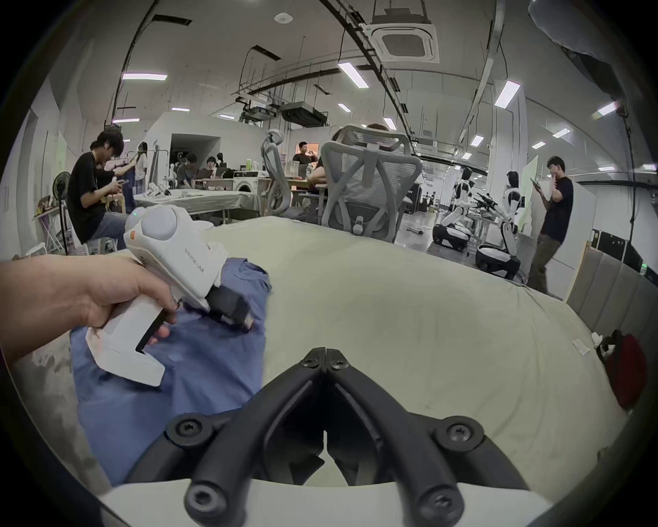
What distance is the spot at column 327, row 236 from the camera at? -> 93 centimeters
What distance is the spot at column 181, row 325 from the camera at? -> 26 centimeters
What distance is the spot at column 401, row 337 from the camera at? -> 34 centimeters
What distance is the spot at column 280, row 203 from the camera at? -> 152 centimeters
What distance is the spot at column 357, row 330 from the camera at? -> 35 centimeters
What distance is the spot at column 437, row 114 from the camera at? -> 500 centimeters
